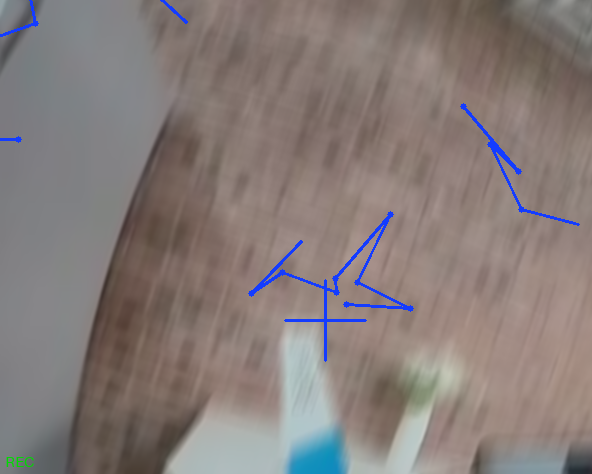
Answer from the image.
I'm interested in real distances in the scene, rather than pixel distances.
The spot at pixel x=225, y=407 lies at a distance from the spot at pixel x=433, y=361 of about 566 mm.
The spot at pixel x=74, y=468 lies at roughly 694 mm from the camera.
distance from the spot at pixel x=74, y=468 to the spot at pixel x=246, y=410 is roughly 596 mm
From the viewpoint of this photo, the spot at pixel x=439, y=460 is 763 mm away.
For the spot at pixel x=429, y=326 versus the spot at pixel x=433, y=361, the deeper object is the spot at pixel x=429, y=326.
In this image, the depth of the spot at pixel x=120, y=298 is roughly 802 mm.
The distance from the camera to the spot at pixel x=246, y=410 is 764 mm.
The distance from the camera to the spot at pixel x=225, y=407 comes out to 762 mm.
